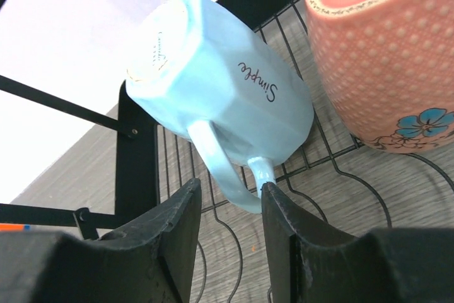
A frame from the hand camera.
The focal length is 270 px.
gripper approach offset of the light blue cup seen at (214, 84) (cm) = 2.6
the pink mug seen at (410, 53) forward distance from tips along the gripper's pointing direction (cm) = 0.6
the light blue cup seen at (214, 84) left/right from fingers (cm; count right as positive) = -0.7
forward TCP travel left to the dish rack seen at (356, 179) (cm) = 2.7
